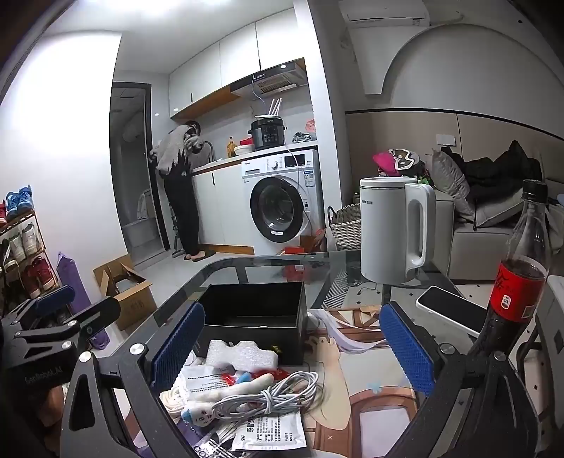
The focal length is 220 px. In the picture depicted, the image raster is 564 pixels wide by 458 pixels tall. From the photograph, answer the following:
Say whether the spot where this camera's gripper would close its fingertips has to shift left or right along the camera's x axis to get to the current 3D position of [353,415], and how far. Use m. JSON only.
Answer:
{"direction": "right", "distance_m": 0.067}

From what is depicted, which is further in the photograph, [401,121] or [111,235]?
[401,121]

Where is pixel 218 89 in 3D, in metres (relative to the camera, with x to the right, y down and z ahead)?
(-0.745, -1.552, 1.670)

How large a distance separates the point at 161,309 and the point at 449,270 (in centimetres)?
138.8

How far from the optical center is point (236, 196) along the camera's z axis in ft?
5.975

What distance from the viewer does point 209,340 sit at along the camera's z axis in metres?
0.273

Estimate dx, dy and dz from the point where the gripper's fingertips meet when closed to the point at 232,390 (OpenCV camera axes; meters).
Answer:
(-0.065, 0.119, 0.056)

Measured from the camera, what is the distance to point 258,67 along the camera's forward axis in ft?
4.730

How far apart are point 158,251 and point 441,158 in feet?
9.458

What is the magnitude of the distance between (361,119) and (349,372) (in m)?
1.945

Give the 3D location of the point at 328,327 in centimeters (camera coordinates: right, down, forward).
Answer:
(6.0, 14.1, 34.0)

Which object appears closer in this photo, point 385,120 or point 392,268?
point 392,268

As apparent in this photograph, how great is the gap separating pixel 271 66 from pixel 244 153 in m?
0.856

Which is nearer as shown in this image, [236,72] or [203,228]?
[236,72]

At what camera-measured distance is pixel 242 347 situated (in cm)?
24.5

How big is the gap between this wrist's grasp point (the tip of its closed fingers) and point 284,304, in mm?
246

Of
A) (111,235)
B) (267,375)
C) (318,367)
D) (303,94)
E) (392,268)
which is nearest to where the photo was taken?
(267,375)

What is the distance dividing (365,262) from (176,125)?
2.835m

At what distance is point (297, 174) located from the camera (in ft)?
4.676

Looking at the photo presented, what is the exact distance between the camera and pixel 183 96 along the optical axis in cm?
186.5

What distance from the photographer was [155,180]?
2.044 metres

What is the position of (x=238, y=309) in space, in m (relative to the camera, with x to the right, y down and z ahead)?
(-0.100, 0.121, 0.381)

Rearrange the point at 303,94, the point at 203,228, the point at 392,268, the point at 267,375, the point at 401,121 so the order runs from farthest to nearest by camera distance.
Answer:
1. the point at 203,228
2. the point at 303,94
3. the point at 401,121
4. the point at 392,268
5. the point at 267,375

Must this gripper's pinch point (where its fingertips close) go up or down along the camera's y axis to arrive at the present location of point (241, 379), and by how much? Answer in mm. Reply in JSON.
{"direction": "down", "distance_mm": 121}

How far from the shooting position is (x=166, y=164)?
66.94 inches

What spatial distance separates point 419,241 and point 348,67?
6.341ft

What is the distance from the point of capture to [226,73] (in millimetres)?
1573
